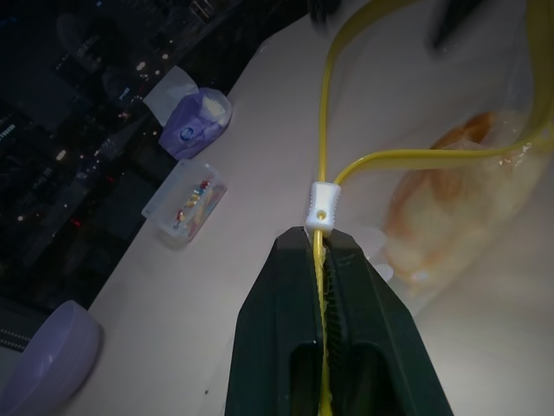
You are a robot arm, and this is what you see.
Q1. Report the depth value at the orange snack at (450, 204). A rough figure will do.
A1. Somewhere near 0.15 metres.

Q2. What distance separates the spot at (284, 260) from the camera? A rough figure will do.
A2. That's 0.07 metres.

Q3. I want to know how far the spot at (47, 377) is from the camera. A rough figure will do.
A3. Looks like 0.34 metres.

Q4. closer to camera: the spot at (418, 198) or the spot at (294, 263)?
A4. The spot at (294, 263), I think.

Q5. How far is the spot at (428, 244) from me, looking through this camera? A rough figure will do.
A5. Approximately 0.16 metres.

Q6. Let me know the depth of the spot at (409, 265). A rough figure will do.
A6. 0.17 metres.

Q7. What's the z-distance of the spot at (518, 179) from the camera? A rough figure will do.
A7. The spot at (518, 179) sits about 0.14 metres away.

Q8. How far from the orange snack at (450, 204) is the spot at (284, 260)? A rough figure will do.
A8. Best guess: 0.11 metres.

